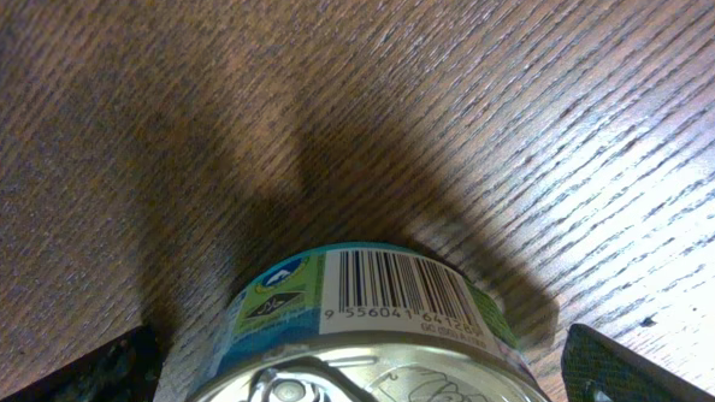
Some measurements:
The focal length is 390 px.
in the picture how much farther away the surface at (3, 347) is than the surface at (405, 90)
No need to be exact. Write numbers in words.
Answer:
Twenty-two millimetres
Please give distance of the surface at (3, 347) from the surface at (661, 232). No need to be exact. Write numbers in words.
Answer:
One hundred sixty-one millimetres
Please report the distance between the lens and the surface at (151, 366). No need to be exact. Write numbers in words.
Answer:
Eighty-seven millimetres
